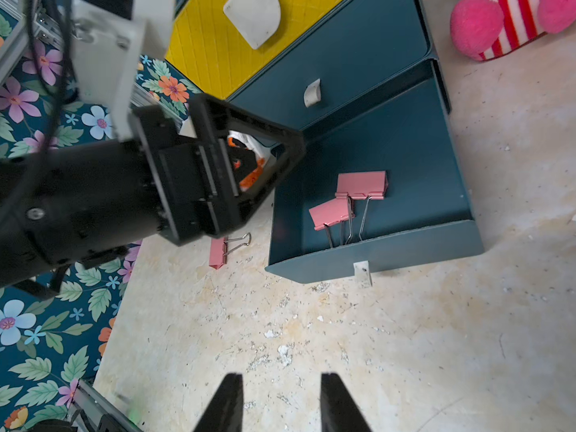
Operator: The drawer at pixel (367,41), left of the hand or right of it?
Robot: right
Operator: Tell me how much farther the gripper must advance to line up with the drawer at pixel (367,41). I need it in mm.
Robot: 192 mm
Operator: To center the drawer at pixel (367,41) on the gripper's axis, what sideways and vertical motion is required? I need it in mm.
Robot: right: 69 mm, up: 120 mm
